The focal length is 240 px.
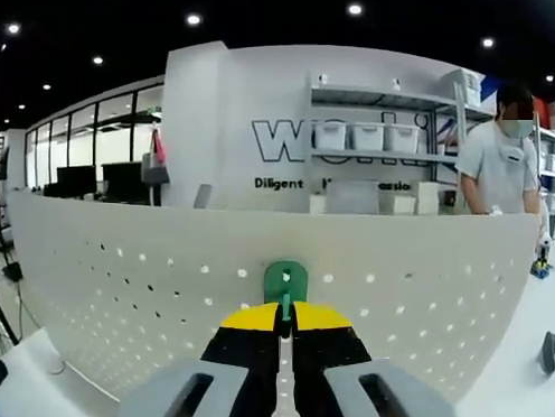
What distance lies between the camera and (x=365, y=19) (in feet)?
6.24

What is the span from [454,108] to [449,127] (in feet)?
1.48

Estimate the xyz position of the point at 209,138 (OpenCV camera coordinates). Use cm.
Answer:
(-71.7, -72.7, 234.2)

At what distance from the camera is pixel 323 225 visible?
0.13 m

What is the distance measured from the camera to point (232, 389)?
49mm

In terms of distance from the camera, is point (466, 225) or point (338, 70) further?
point (338, 70)

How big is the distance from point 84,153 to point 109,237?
4.98 m

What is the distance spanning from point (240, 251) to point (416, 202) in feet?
7.56

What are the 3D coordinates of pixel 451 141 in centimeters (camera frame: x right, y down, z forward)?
(194.6, -71.5, 204.8)

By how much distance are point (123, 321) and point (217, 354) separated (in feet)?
0.60

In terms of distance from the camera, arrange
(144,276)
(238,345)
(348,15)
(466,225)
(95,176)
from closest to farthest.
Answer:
(238,345)
(466,225)
(144,276)
(348,15)
(95,176)

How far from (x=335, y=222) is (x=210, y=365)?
0.10 metres

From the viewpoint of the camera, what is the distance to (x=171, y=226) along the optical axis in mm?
143

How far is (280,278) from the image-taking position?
5.15 inches

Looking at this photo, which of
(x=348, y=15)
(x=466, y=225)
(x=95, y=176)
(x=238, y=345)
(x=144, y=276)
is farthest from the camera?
(x=95, y=176)

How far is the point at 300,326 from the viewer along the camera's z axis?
90mm

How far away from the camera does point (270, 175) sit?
257.3 centimetres

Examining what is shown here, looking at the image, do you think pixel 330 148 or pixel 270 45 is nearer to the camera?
pixel 330 148

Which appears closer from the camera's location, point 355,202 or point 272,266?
point 272,266

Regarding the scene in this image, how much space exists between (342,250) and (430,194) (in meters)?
2.31

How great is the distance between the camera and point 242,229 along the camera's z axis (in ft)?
0.45

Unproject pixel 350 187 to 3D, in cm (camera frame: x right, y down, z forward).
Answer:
(66.8, -18.4, 208.2)

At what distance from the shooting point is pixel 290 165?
8.305 feet
